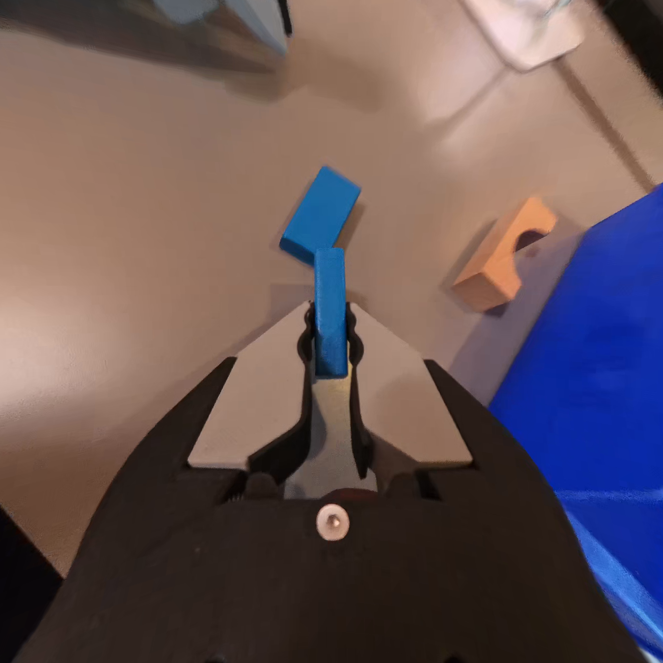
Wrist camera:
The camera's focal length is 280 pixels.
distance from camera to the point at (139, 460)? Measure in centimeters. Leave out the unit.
6.3
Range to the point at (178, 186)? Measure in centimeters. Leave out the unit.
16.3
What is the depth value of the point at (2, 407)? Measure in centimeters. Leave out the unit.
12.0
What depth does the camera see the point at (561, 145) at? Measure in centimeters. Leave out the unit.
29.2
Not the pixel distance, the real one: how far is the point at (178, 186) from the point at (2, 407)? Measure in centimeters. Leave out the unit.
13.6
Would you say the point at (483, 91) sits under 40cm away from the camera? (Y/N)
Y
